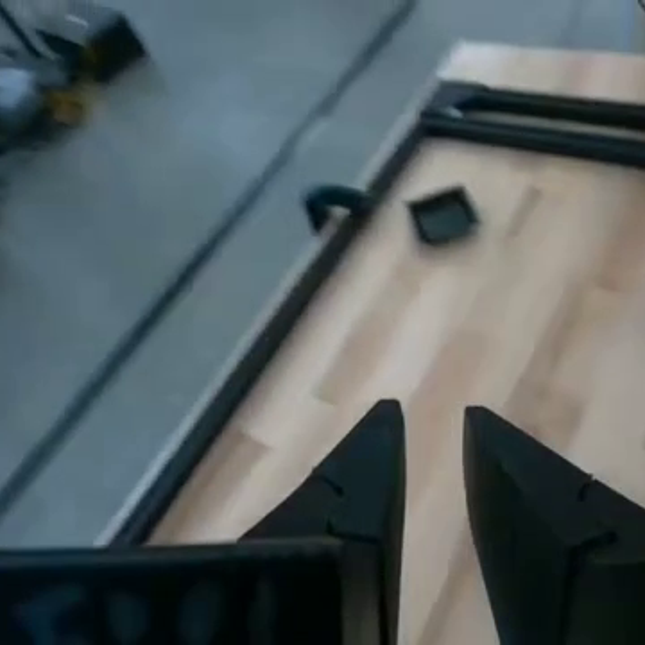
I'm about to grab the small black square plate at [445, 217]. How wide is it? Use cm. 5.8
